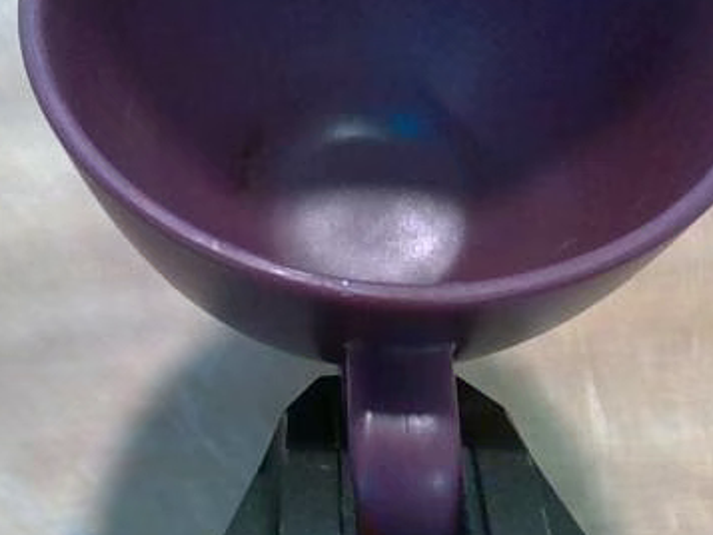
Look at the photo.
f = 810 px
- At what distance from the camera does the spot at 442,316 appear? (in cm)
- 7.3 cm
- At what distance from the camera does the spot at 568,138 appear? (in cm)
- 13.9 cm
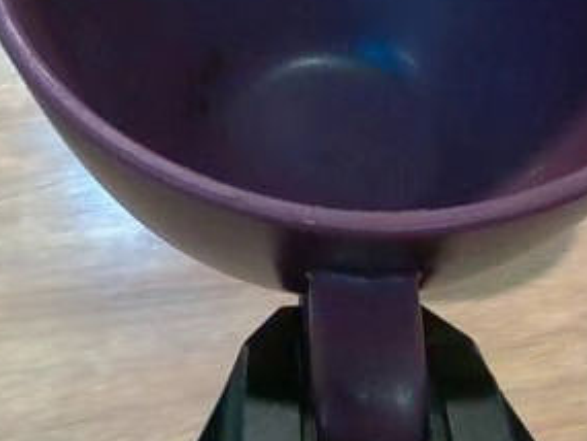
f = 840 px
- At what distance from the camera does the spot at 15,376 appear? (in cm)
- 27.0 cm
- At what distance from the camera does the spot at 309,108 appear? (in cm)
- 15.5 cm
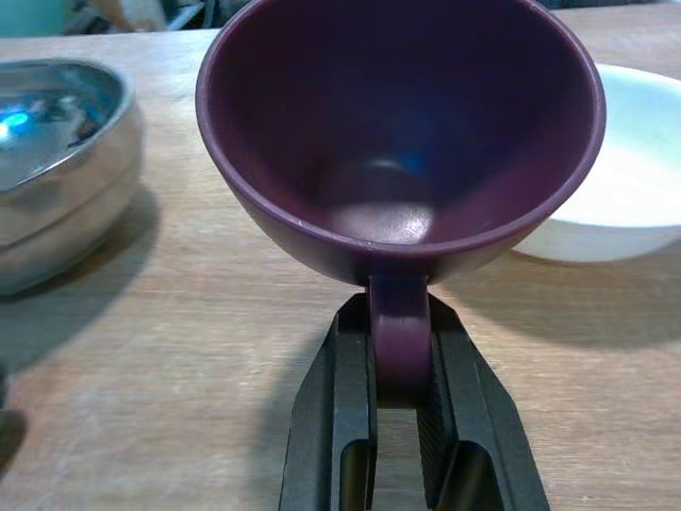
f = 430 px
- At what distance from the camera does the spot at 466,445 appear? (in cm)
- 6.5 cm
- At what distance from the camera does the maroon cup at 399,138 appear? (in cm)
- 14.6 cm
